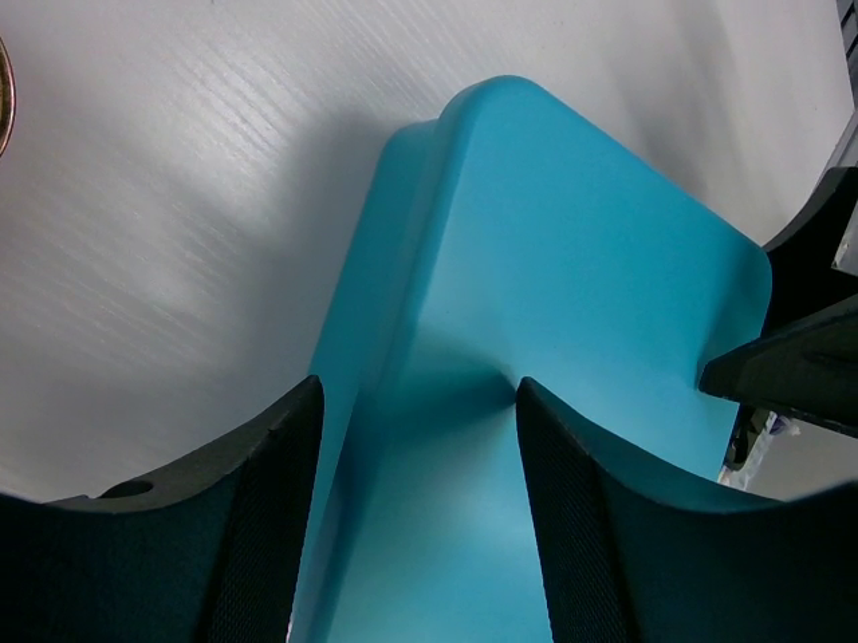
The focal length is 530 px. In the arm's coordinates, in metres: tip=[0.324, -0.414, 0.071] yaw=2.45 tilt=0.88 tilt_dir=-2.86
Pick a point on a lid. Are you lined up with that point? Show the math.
Lid: pixel (577, 310)
Going straight down, the gripper lands at: (418, 388)
Gap right in the picture ≈ 0.049 m
Gap up in the picture ≈ 0.020 m
Picture right, in the arm's axes = (cos(yaw), sin(yaw)) = (cos(2.45), sin(2.45)) = (-0.770, 0.638)
Picture up, in the arm's axes = (-sin(yaw), cos(yaw)) = (-0.638, -0.770)
Move = gap right × picture right + gap up × picture up = 0.049 × (-0.770, 0.638) + 0.020 × (-0.638, -0.770) = (-0.050, 0.016) m
New position = tip + move = (0.324, -0.414) + (-0.050, 0.016) = (0.274, -0.398) m
Distance to move = √((-0.050)² + 0.016²) = 0.052 m
Lined up (within 0.02 m)? 0.052 ≥ 0.02, so no
